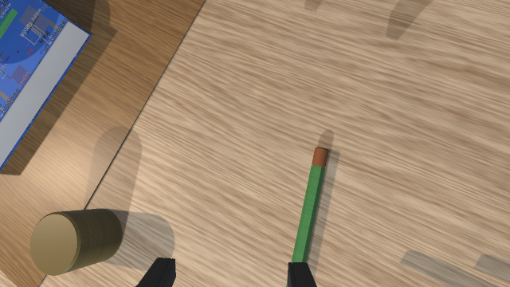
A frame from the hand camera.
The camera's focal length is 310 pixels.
Of the point at (x=464, y=258) and the pencil seen at (x=310, y=206), the manipulator's fingertips sit nearer to the pencil seen at (x=310, y=206).
From the fingertips, the distance to the cylinder seen at (x=74, y=240) comes to 135 millimetres.
Counting only the direction the gripper points, the point at (x=434, y=263) is ahead of the jaw tips by 58 millimetres.
With the gripper as reference, the point at (x=434, y=263) sits to the right.
The point at (x=284, y=73) is positioned to the gripper's right.
Only counting the approach direction, the point at (x=284, y=73) is forward of the fingertip plane by 130 millimetres.
